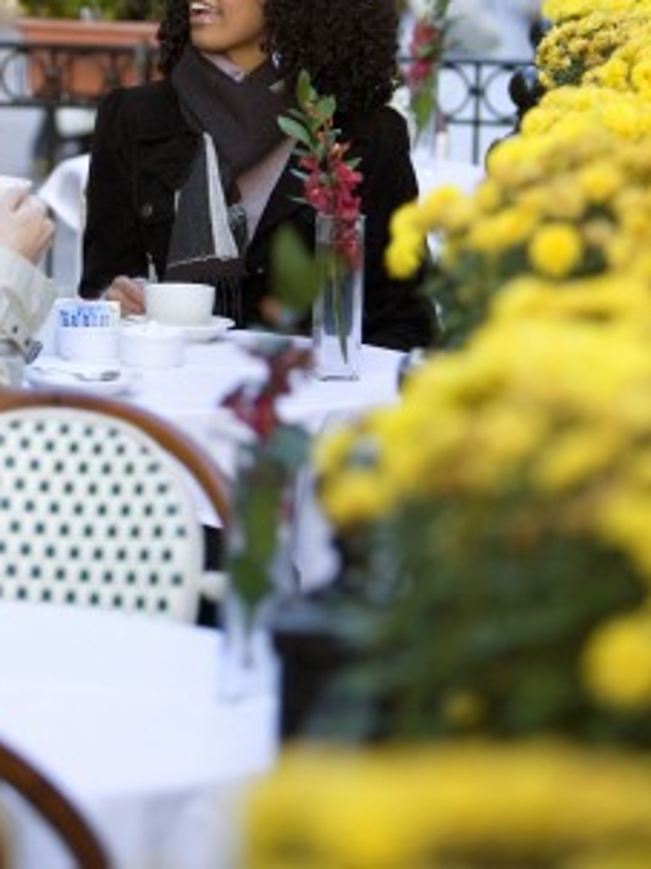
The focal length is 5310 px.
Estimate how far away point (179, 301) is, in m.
8.563
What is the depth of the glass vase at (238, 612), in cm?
502.1
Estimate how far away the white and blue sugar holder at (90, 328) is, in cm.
845.7
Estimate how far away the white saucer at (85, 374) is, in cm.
814.2
